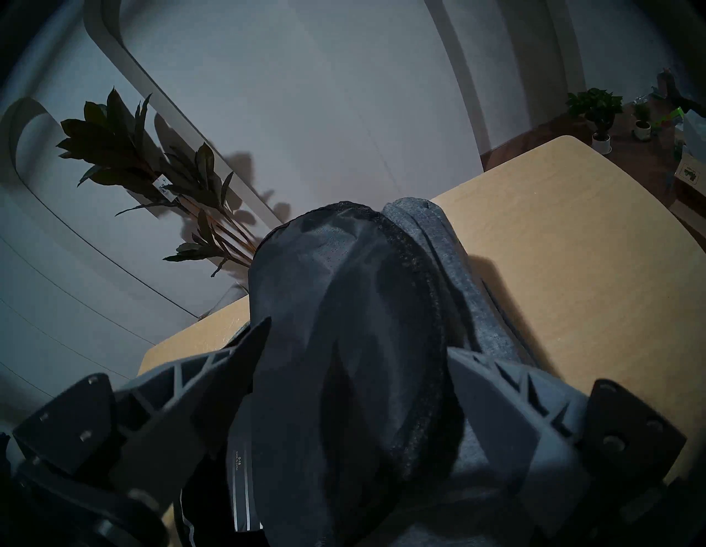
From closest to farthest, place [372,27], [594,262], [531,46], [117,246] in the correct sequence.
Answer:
[594,262] → [372,27] → [531,46] → [117,246]

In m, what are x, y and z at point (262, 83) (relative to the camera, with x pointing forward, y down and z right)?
(1.264, -0.977, -0.447)

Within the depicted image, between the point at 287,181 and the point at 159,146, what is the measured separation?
0.72 m

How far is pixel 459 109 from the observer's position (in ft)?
4.23

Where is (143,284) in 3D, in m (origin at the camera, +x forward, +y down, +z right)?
(2.023, 0.093, -1.687)

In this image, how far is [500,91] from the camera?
4.554 ft

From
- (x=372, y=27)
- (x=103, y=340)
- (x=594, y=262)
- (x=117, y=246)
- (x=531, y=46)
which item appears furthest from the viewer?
(x=103, y=340)

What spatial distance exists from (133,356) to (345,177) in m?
2.32

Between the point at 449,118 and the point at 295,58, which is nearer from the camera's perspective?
the point at 295,58

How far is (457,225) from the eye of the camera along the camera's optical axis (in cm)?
41.2

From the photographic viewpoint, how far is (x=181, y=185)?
1.27m

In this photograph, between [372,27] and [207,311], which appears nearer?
[372,27]

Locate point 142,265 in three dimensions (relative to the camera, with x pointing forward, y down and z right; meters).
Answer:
(1.906, -0.061, -1.597)

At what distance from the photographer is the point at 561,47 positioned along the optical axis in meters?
1.15

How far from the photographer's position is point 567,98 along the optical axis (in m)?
1.40

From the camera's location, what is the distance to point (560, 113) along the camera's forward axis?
58.13 inches

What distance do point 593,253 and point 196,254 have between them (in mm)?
1605

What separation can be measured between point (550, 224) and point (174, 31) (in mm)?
1719

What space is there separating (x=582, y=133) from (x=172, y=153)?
7.513 ft

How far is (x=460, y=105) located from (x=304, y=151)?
0.89 meters

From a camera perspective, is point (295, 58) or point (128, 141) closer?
point (128, 141)

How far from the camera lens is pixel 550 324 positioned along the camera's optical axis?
265 millimetres

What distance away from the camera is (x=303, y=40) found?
1.15 meters
